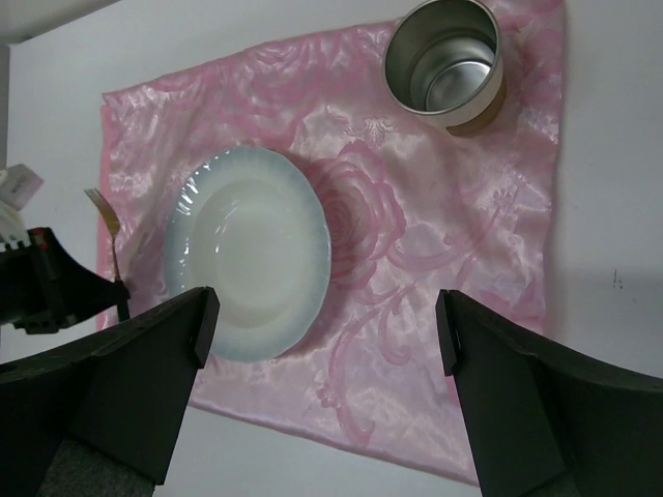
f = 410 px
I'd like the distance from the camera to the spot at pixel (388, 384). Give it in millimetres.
347 mm

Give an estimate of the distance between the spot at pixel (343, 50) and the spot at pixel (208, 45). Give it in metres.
0.191 m

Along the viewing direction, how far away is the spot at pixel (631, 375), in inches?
2.9 in

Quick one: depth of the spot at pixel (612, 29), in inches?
11.3 in

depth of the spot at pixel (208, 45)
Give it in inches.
18.4 in

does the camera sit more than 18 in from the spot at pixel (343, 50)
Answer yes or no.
no

